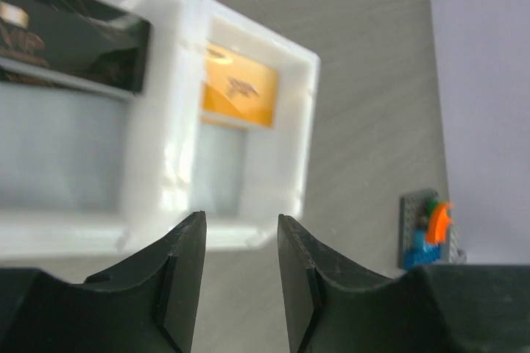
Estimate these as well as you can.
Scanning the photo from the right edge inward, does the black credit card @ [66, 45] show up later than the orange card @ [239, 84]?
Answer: Yes
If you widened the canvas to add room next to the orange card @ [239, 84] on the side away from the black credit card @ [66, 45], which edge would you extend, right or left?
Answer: Right
